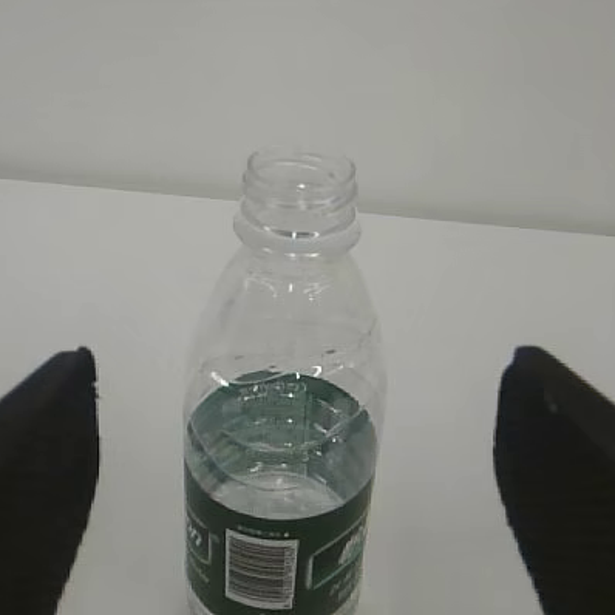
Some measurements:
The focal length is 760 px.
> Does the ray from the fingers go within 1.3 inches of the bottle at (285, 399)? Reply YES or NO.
NO.
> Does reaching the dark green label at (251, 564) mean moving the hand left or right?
left
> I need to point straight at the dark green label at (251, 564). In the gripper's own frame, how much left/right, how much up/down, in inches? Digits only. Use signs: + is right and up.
[-0.4, -4.3]
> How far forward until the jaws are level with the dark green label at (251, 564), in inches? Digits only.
2.3
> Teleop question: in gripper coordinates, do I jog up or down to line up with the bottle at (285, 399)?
down
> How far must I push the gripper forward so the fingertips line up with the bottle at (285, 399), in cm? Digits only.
6.8
